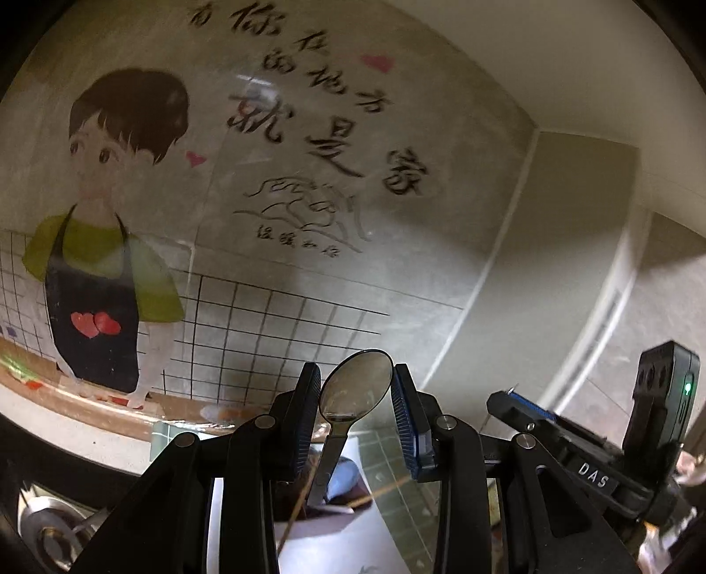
Input: Who's closer to the camera, point 572,262 or point 381,515?
Output: point 572,262
Input: camera to point 508,421 longer than camera to point 166,363?
Output: no
Input: Report the depth value at point 528,348. Use millimetres. A rough figure will do.
Output: 312 millimeters
Input: Where along the depth axis is point 400,272, counting from the camera (millimetres)? A rough figure will do.
Output: 345 millimeters
Input: Can you tell how far point 399,248 is from the camera (millimetres)? A rough figure will do.
Output: 329 millimeters
Input: I need the actual distance from point 508,421 to point 381,515, not the on-screen one. Use millimetres. A rough figure will do.
Output: 369 millimeters
